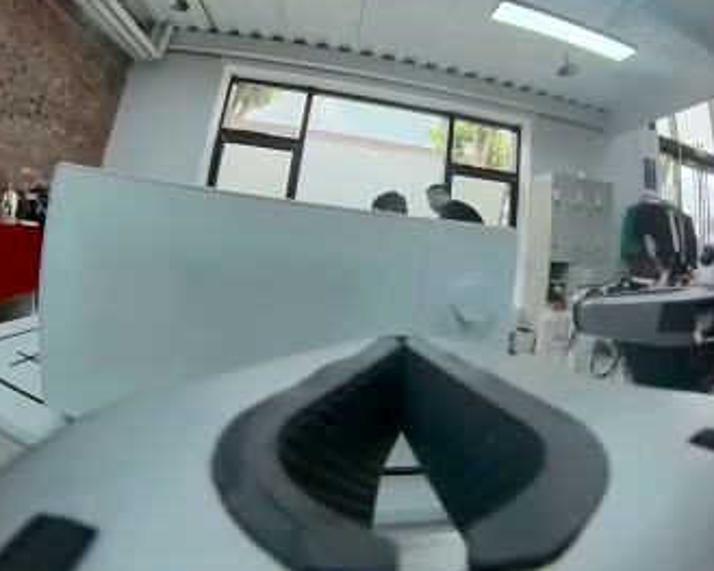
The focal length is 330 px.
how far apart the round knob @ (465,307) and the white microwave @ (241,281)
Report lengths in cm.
Around 20.4 centimeters.
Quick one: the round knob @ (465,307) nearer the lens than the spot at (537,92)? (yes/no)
Yes.
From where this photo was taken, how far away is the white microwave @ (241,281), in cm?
Around 30.6 centimeters.
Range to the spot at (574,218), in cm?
Around 267.5 centimeters.
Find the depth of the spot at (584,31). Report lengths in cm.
Around 127.4 centimeters.
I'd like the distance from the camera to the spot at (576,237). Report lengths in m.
Around 2.709 meters.
